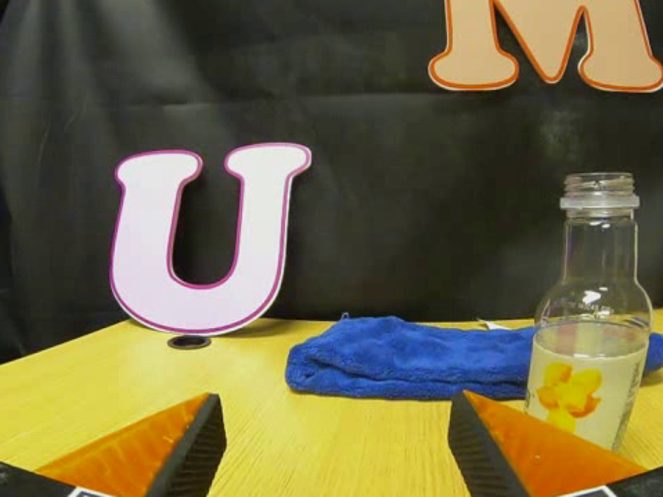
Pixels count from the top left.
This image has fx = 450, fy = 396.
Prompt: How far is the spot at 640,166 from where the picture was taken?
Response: Estimated at 48.9 cm.

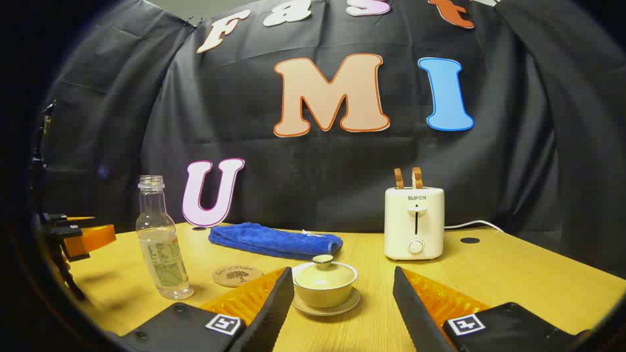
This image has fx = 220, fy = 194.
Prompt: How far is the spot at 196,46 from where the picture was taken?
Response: Estimated at 90.6 cm.

